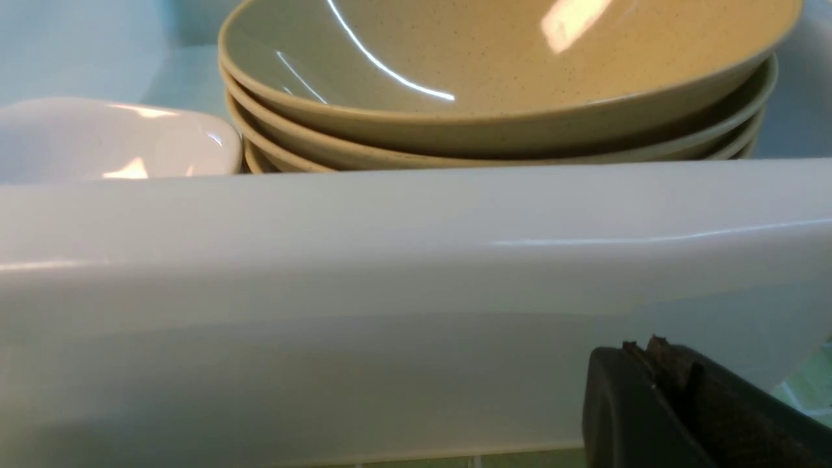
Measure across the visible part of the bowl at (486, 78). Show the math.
Actual span ≈ 16.3 cm
Edges: (236, 79), (745, 79)
Span in pixels = 745 - 236 = 509 px
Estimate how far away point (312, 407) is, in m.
0.165
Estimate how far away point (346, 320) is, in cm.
13.4
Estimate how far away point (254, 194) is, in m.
0.127
